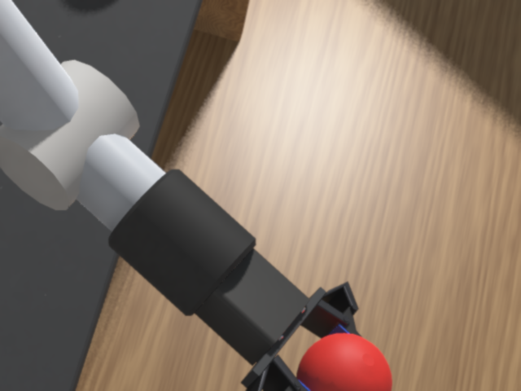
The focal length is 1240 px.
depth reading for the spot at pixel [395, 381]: 1.7 m
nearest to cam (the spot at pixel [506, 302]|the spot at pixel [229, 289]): The spot at pixel [229, 289]
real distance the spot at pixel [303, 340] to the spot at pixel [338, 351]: 0.9 m
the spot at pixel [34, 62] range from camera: 0.8 m
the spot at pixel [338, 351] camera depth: 0.8 m
